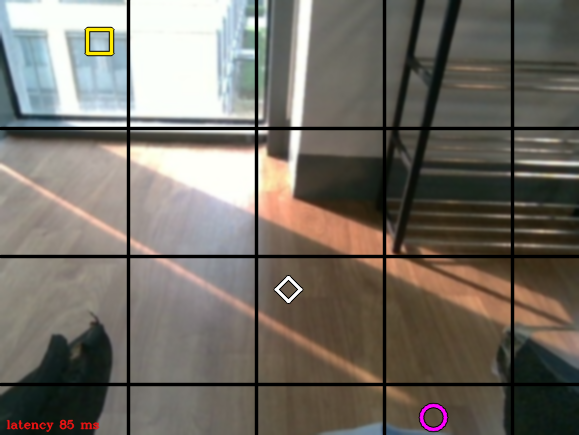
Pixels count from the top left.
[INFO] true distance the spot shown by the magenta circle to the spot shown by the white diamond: 0.33 meters.
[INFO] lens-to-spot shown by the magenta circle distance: 0.66 meters.
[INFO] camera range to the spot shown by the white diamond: 0.88 meters.
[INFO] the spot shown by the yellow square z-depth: 1.48 meters.
